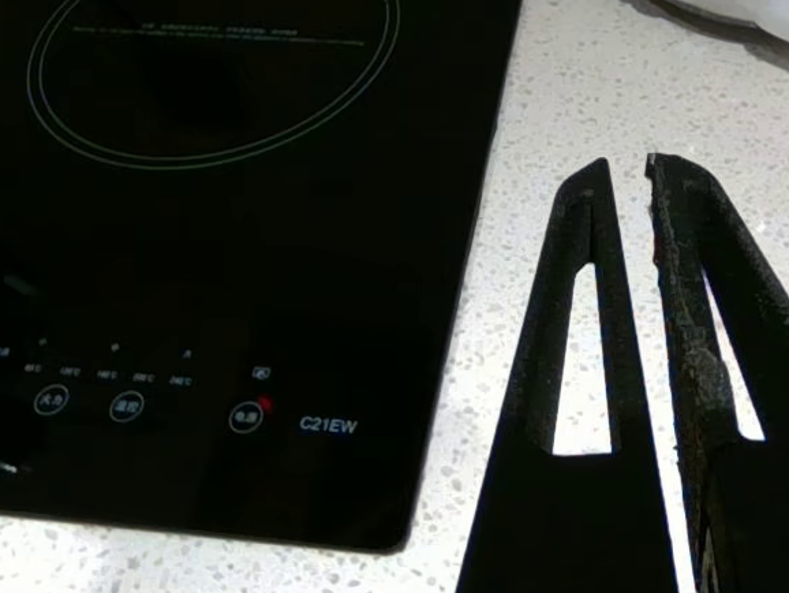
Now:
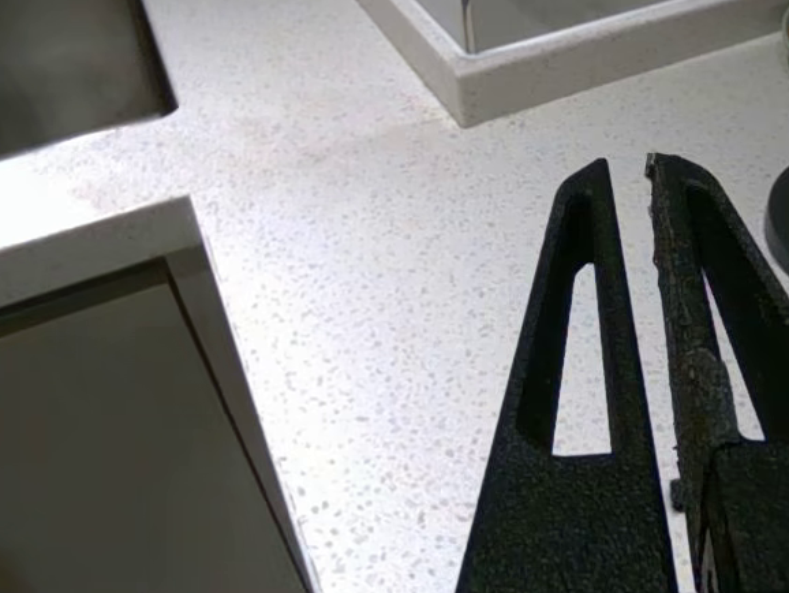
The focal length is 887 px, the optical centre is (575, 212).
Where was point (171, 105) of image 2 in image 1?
out of view
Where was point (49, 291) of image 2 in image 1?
out of view
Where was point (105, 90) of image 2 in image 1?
out of view
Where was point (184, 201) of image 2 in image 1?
out of view
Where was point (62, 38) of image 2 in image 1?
out of view
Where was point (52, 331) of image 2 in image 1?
out of view
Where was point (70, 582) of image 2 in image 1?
out of view
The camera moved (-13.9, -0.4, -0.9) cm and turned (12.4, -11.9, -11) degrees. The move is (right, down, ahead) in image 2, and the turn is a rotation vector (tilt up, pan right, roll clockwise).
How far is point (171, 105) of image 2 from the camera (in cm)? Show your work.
Match in image 1: out of view, so can't triangulate
Depth ≈ 63.3 cm
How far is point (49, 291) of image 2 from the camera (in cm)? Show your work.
Match in image 1: out of view, so can't triangulate
Depth ≈ 51.5 cm
